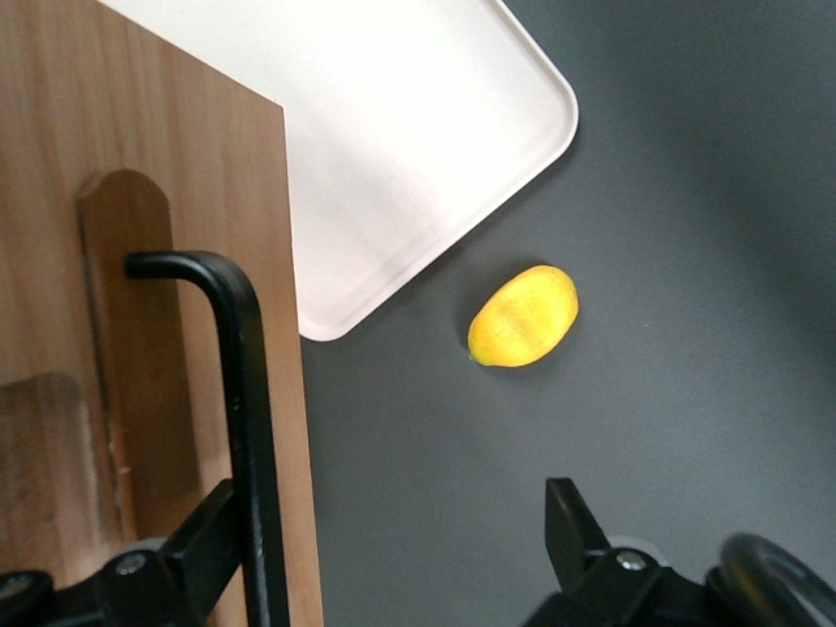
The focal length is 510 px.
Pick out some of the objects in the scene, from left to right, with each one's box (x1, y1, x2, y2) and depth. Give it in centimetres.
wooden box: [0, 0, 323, 626]; 12.8 cm
white tray: [104, 0, 577, 341]; 36.9 cm
yellow lemon: [468, 265, 579, 367]; 33.8 cm

